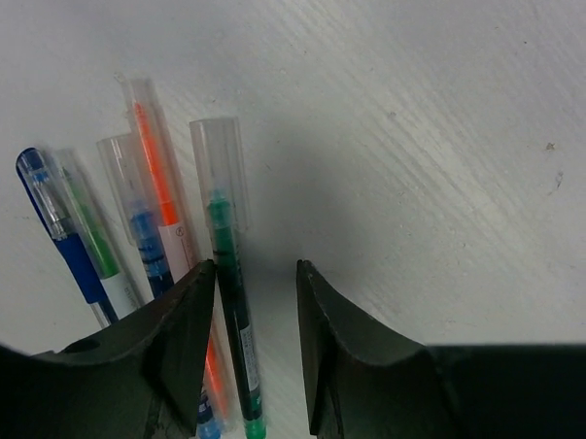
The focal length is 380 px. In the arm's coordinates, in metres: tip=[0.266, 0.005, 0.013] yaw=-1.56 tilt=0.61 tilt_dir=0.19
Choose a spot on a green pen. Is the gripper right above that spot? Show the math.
Green pen: at (116, 284)
Spot straight below the gripper: (261, 267)
Error right in the image: about -0.059 m
Error up in the image: about -0.008 m
Image right, in the arm's axes = (cos(yaw), sin(yaw)) = (cos(-1.56), sin(-1.56)) = (0.011, -1.000)
Image up, in the arm's axes = (-sin(yaw), cos(yaw)) = (1.000, 0.011)
Move = error right * image right + error up * image up = -0.059 * (0.011, -1.000) + (-0.008) * (1.000, 0.011) = (-0.009, 0.059) m
Goal = tip + move = (0.266, 0.005) + (-0.009, 0.059) = (0.257, 0.064) m
Distance to move = sqrt((-0.009)^2 + 0.059^2) = 0.060 m
Lined up (within 0.02 m)? 0.060 >= 0.02, so no
